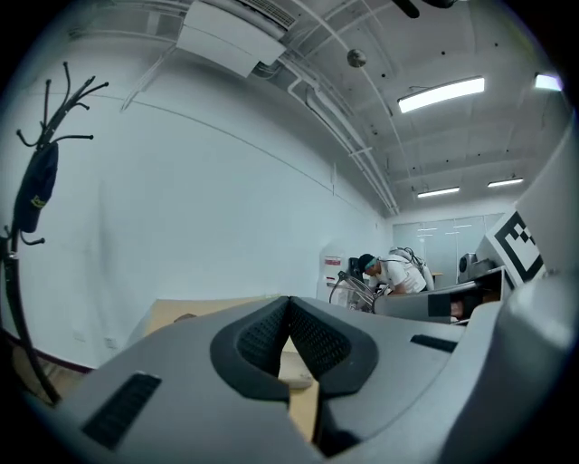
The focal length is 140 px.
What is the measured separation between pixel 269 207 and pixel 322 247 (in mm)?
1012

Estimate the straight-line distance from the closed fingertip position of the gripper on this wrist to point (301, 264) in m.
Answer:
1.58

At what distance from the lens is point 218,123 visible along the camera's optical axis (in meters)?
1.06

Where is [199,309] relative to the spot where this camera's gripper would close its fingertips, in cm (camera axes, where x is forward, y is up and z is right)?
(61.4, -46.0, -59.4)

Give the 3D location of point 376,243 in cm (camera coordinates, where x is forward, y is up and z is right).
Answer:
(387.2, -40.0, 272.7)

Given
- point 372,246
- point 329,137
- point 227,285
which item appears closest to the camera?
point 227,285

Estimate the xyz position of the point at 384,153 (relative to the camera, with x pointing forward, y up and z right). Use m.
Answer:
(3.183, 2.222, 2.743)

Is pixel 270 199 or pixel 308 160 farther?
pixel 308 160

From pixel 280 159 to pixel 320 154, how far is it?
1001 millimetres

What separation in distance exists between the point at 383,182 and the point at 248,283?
135.48 inches

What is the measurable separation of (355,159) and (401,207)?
377.2cm

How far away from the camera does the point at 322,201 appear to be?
80.56 inches

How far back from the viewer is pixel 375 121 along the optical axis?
7.684 ft

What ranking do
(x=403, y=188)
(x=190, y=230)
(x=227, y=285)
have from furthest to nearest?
(x=403, y=188) > (x=227, y=285) > (x=190, y=230)

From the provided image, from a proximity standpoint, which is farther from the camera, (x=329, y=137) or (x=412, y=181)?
(x=412, y=181)

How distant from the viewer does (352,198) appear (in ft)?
9.27

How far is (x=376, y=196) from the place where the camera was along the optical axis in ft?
14.08

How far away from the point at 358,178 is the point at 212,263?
3.71m

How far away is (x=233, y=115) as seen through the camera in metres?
1.17

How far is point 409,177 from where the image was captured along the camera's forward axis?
3.49m

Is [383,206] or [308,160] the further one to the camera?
[383,206]

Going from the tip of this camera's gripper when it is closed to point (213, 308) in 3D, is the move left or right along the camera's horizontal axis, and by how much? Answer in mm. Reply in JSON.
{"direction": "left", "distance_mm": 524}

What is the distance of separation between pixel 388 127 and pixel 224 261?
13.657ft

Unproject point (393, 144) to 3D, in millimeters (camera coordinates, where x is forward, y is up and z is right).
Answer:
(2802, 2309, 2769)

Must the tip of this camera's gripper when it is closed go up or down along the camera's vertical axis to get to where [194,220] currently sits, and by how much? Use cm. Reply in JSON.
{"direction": "up", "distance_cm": 13.0}

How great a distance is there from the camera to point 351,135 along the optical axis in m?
1.87

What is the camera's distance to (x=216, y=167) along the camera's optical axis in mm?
1061
